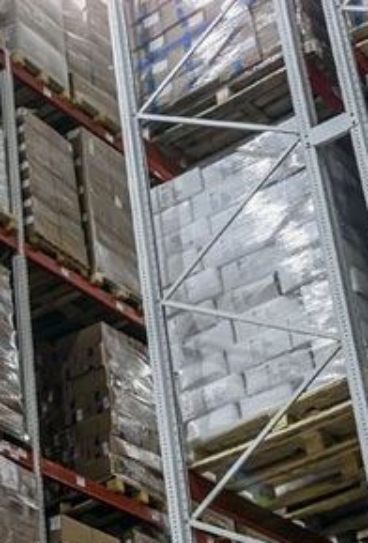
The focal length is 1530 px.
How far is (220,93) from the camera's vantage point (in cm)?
804

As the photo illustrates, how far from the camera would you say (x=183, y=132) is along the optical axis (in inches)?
327

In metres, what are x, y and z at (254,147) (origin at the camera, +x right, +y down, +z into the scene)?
(0.35, -0.62, 7.70)

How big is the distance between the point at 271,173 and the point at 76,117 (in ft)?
15.6

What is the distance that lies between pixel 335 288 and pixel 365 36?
159cm

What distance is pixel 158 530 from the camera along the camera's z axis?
10.6m

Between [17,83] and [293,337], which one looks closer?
[293,337]

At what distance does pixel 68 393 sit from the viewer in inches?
414

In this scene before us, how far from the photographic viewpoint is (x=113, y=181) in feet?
38.0

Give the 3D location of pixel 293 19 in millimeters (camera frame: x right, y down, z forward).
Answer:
(533, -1219, 7400)

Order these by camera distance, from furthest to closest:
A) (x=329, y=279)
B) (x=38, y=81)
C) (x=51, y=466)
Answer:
(x=38, y=81)
(x=51, y=466)
(x=329, y=279)

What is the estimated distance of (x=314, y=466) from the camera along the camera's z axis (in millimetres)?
7299

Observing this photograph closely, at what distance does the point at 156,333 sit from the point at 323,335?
898mm

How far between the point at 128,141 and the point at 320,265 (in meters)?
1.31

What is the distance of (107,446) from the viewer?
1022cm

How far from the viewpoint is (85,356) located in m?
10.5

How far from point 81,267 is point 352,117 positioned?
13.8 feet

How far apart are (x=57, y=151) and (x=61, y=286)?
1.04m

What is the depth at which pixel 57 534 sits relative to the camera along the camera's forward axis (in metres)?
9.38

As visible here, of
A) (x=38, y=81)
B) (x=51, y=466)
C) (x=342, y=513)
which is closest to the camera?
(x=342, y=513)

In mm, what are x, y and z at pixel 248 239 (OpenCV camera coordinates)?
(314, -155, 7449)

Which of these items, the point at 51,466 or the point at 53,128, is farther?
the point at 53,128

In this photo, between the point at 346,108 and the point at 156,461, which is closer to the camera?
the point at 346,108
